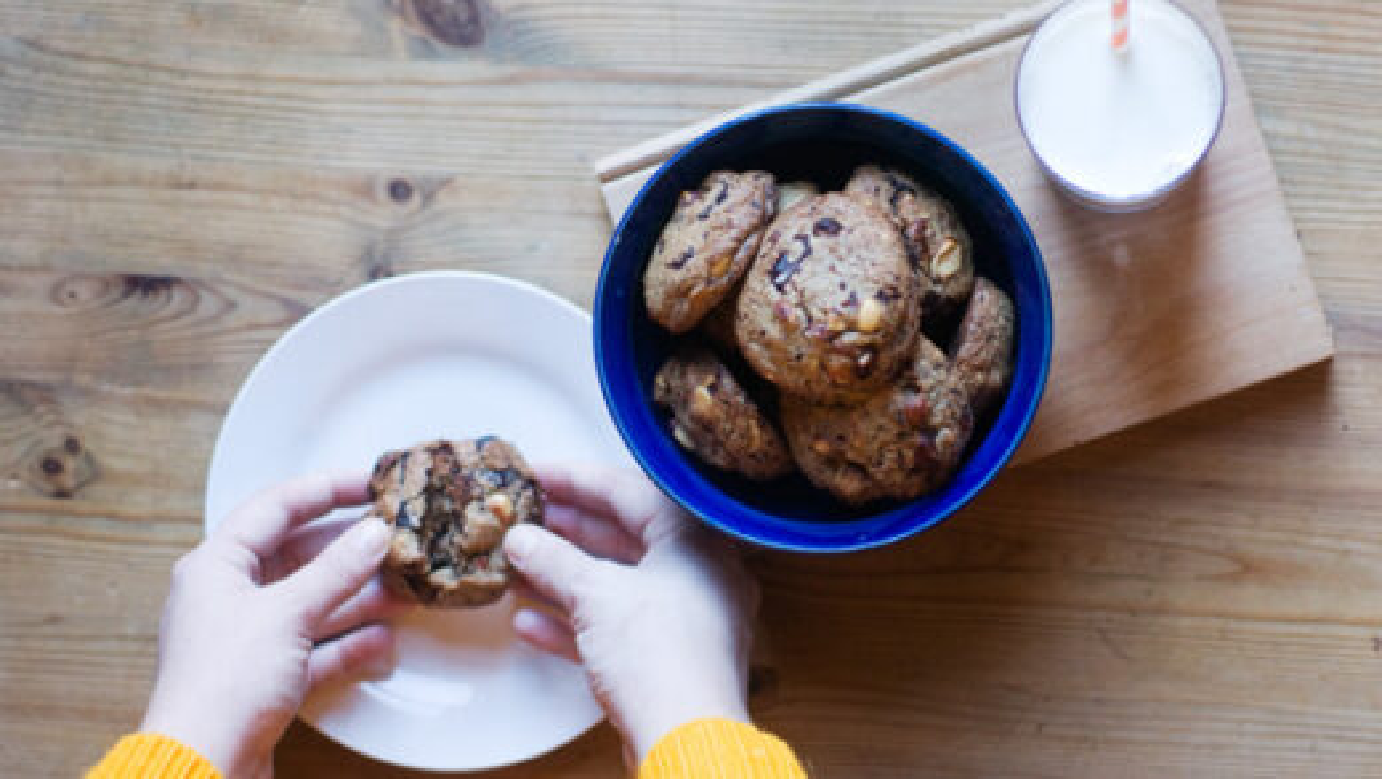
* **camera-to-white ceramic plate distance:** 80.5 cm
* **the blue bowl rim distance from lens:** 71.1 cm
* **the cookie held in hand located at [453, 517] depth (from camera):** 76.8 cm
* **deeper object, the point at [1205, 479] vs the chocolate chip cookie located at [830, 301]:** the point at [1205, 479]
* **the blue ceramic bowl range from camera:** 74.0 cm
